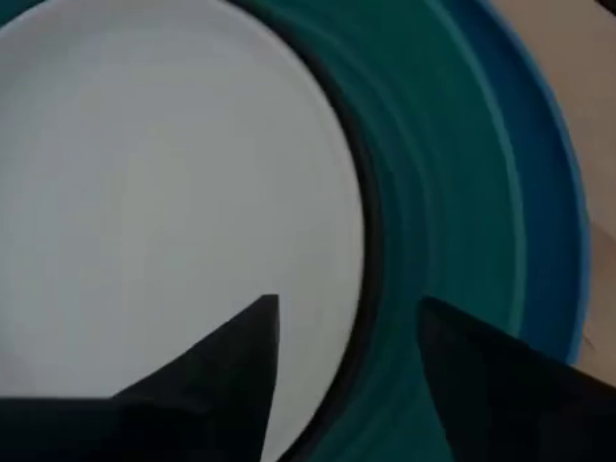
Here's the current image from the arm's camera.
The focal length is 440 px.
### Sighting down the gripper, is the white plate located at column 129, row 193 within 4.1 centimeters of that line?
No

